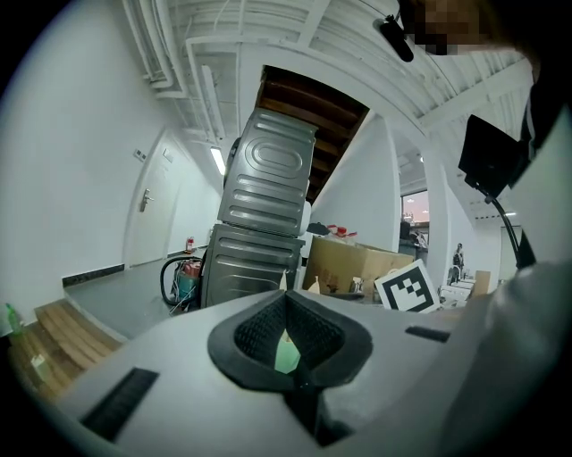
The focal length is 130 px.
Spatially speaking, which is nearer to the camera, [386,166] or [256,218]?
[256,218]

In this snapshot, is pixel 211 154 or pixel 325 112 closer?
pixel 325 112

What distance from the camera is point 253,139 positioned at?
727mm

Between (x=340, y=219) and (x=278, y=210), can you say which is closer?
(x=278, y=210)

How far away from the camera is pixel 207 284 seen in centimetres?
64.2

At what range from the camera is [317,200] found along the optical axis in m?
2.58

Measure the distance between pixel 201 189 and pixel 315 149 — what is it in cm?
298.5

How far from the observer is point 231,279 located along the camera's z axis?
673 mm

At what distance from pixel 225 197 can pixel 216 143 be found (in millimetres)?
2200

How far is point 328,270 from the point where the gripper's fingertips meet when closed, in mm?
768

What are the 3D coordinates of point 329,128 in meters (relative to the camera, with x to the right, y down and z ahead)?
(0.529, -1.219, 1.396)

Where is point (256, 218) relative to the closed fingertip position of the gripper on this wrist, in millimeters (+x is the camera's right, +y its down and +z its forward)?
(-171, -102, 611)

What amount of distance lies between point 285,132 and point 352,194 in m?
1.18

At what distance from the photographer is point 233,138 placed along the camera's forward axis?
2.15m

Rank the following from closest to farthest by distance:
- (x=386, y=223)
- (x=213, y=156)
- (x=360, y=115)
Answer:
(x=386, y=223)
(x=360, y=115)
(x=213, y=156)

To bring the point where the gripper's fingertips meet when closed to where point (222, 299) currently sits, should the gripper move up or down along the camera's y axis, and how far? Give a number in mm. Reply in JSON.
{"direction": "down", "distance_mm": 347}

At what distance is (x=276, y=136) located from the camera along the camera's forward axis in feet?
2.51

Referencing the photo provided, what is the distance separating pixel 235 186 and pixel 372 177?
4.534ft

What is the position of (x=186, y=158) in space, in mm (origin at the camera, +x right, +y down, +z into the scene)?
(-1869, -1293, 2031)

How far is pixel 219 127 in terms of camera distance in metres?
1.67

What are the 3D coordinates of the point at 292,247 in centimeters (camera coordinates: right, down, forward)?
(3.8, 11.8, 76.7)

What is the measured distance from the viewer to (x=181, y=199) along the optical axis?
232.4cm

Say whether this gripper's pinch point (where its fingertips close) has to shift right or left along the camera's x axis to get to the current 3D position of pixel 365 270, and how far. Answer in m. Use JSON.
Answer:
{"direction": "right", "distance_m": 0.378}

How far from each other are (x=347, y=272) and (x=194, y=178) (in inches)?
130.95

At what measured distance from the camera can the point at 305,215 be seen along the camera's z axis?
0.83 metres

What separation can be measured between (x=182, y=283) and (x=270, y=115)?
5.174 feet

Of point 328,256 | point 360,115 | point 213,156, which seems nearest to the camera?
point 328,256
